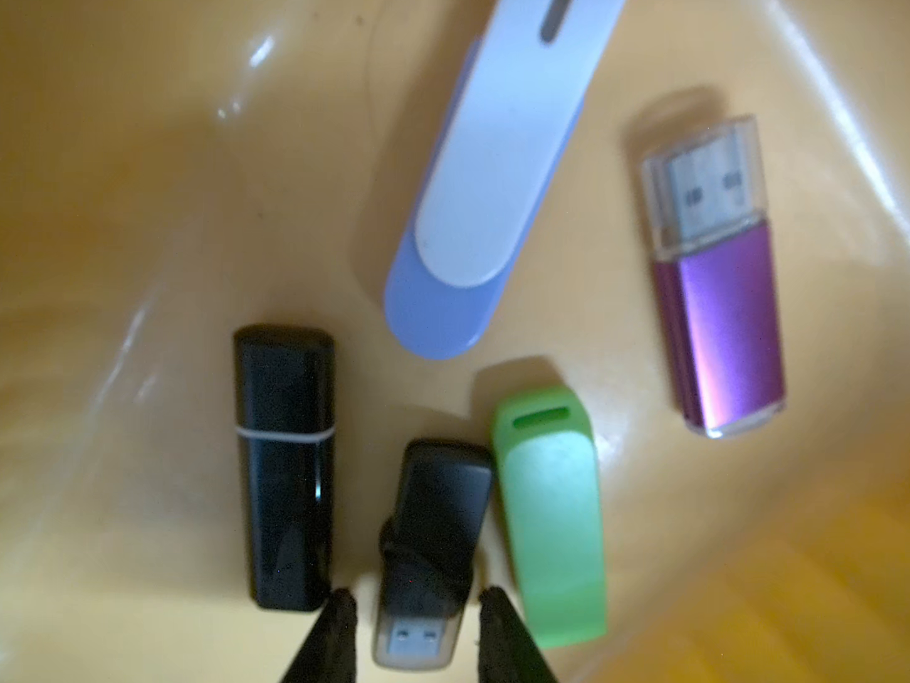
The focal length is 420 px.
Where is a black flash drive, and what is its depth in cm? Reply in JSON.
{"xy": [282, 355], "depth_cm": 7.3}
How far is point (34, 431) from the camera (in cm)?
8.4
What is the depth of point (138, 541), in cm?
9.3
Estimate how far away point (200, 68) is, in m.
0.07
